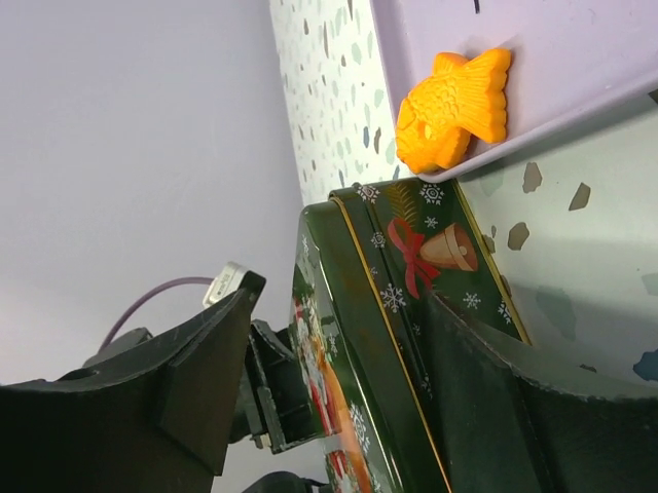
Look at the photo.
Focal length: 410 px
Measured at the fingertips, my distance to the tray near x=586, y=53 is 106 mm.
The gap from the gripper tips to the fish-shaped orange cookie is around 83 mm.
